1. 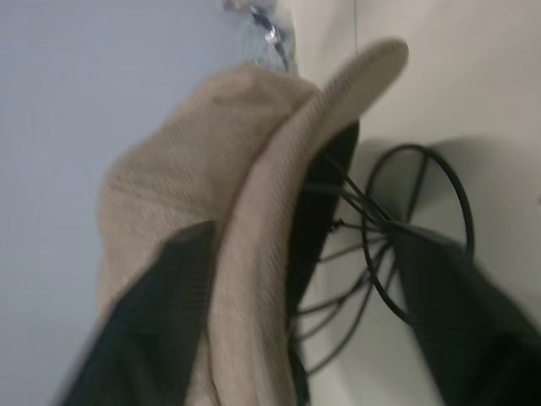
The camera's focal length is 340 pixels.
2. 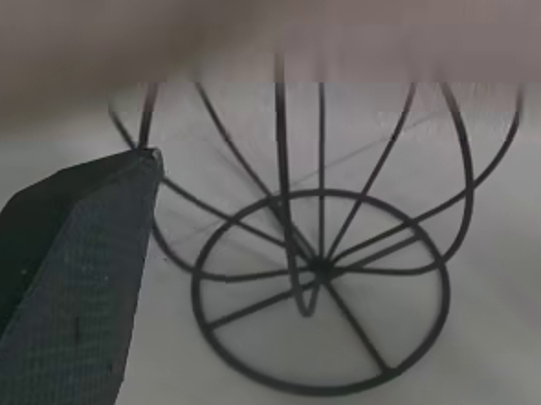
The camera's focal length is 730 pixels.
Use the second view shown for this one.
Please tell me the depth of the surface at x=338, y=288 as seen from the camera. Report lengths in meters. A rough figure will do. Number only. 0.36
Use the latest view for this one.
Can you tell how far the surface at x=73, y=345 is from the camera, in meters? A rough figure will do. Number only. 0.08
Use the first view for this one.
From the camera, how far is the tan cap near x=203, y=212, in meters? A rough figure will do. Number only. 0.12
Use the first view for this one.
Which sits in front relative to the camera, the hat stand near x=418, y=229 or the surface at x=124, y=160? hat stand near x=418, y=229
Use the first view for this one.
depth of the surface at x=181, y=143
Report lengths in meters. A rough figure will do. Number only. 0.13
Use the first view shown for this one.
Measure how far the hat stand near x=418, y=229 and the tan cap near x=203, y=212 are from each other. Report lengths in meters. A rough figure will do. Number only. 0.07
